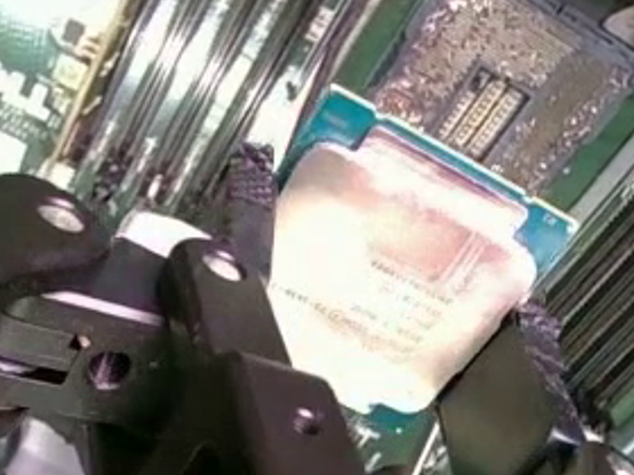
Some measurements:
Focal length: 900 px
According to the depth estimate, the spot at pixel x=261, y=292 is 4.3 inches from the camera.
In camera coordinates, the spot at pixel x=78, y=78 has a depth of 8.3 inches.
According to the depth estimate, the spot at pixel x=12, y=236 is 3.8 inches from the camera.
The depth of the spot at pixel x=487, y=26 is 7.8 inches.
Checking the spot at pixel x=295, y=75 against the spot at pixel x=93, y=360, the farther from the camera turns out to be the spot at pixel x=295, y=75.
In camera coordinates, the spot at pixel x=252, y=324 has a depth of 4.0 inches.
